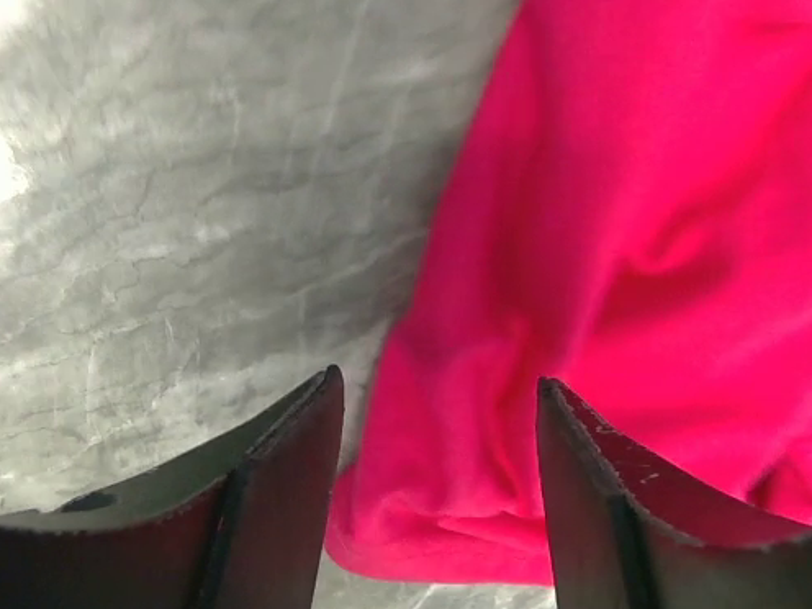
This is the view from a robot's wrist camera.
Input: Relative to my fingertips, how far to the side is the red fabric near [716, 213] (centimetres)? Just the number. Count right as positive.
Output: +7
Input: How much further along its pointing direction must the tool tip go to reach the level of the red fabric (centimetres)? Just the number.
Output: 5
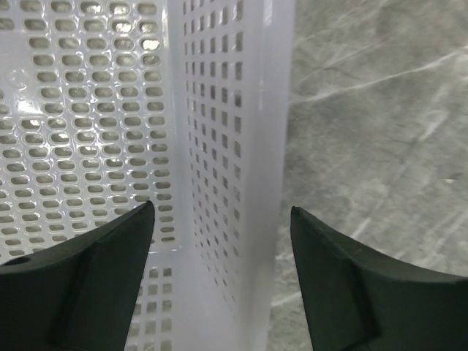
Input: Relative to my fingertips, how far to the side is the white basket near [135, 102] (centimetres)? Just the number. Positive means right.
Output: -6
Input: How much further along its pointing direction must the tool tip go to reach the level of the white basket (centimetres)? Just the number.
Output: 8
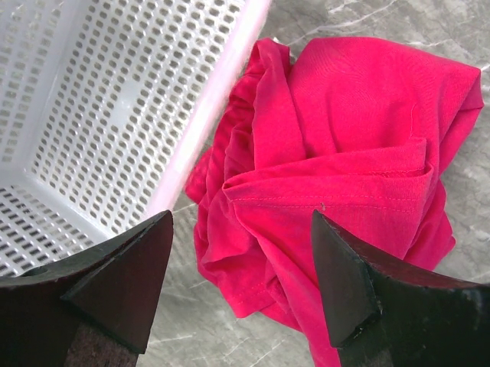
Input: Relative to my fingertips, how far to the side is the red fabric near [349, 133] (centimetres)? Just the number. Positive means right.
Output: +7
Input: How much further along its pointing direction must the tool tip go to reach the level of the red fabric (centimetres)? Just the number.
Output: 7
